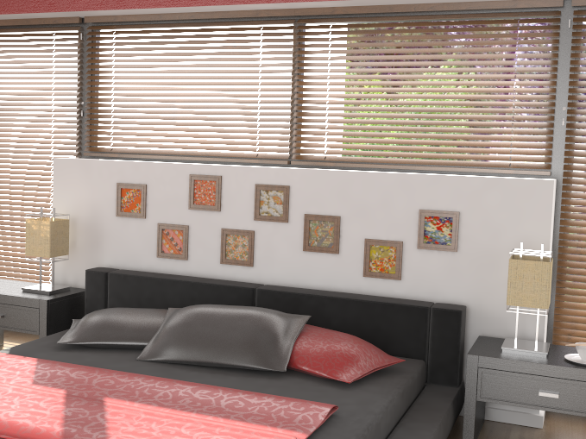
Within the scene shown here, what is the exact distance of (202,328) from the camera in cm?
350

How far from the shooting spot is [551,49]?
3863 millimetres

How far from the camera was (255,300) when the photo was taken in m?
4.05

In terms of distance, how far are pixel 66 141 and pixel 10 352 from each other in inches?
72.2

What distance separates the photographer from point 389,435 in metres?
3.10

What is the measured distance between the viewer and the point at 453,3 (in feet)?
13.1

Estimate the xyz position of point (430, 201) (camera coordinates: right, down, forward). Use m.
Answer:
(0.69, -0.09, 3.86)

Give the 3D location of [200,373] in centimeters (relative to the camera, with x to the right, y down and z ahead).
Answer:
(-40, 67, 332)

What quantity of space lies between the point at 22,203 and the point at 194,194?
1497mm

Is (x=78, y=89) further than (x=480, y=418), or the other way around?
(x=78, y=89)

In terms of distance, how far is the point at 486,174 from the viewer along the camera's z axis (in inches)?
159

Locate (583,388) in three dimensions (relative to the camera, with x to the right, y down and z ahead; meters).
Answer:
(1.22, 0.71, 3.24)

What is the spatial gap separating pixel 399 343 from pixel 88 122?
2469 millimetres

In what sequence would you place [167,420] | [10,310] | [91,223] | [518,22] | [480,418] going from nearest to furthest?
[167,420] < [480,418] < [518,22] < [10,310] < [91,223]

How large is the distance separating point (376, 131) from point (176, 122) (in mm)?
1252

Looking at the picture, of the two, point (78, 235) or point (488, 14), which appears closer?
point (488, 14)

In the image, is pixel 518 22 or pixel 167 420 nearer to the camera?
pixel 167 420

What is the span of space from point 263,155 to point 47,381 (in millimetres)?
1935

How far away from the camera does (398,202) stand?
392 cm

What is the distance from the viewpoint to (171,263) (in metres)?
4.42

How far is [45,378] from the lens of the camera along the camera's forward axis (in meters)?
3.08

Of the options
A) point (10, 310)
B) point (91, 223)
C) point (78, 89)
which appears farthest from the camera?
point (78, 89)

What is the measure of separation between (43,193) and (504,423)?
3210 mm
